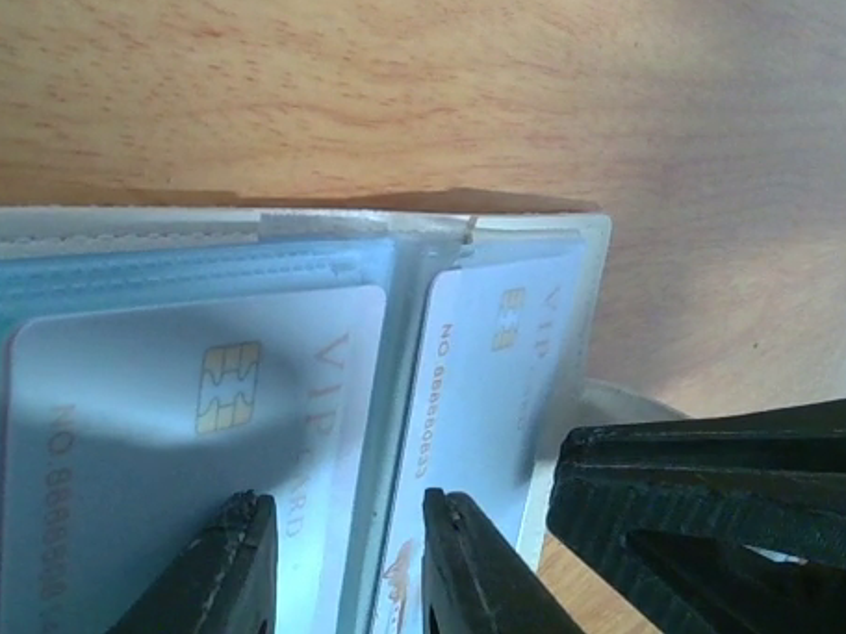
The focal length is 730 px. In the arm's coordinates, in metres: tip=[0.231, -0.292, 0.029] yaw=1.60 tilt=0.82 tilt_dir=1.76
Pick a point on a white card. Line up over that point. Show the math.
White card: at (147, 412)
Where the gripper would land: (299, 501)
Error right in the image ≈ -0.021 m
Error up in the image ≈ 0.023 m
Image right, in the arm's axes = (cos(yaw), sin(yaw)) = (cos(1.60), sin(1.60)) = (-0.029, 1.000)
Image up, in the arm's axes = (-sin(yaw), cos(yaw)) = (-1.000, -0.029)
Move = error right · image right + error up · image up = -0.021 · (-0.029, 1.000) + 0.023 · (-1.000, -0.029) = (-0.022, -0.022) m
New position = tip + move = (0.231, -0.292) + (-0.022, -0.022) = (0.209, -0.314) m
Length of the move = √((-0.022)² + (-0.022)²) = 0.031 m
Lined up before moving (within 0.02 m)? 0.031 ≥ 0.02, so no
